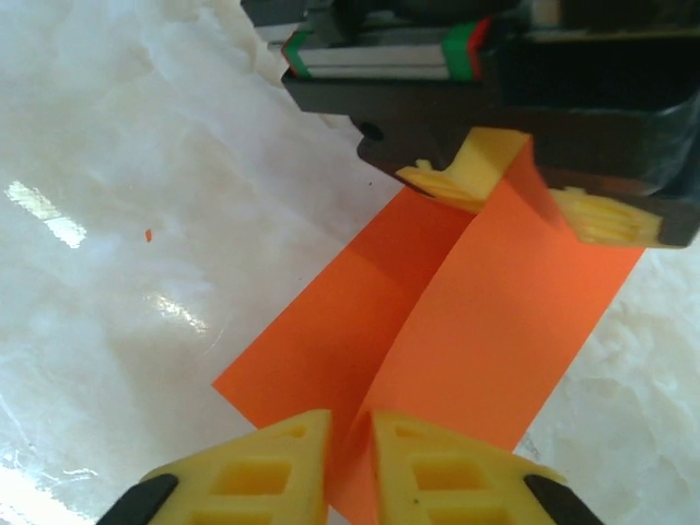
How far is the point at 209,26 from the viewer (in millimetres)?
153

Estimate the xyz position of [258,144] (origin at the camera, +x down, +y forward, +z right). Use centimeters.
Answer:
(-4.3, 15.1, -3.2)

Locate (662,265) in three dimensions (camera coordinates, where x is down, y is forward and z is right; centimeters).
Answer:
(-0.1, 19.7, 14.5)

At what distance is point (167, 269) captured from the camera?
13.5 cm

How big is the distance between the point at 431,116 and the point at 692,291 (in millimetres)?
199

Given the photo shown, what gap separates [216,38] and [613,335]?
197mm

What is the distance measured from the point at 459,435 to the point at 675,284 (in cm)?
18.1

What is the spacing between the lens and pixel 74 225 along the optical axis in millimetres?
130

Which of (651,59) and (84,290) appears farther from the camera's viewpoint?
(84,290)

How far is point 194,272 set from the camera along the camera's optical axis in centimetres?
13.7

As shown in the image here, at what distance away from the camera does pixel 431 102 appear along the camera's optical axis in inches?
2.70

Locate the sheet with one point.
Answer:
[481,306]

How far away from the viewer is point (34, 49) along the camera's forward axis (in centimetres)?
13.5

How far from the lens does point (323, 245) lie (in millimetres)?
151

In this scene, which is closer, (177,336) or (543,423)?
(177,336)

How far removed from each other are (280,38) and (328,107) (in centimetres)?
1.8

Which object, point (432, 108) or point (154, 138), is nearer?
point (432, 108)

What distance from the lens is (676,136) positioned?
0.05 metres
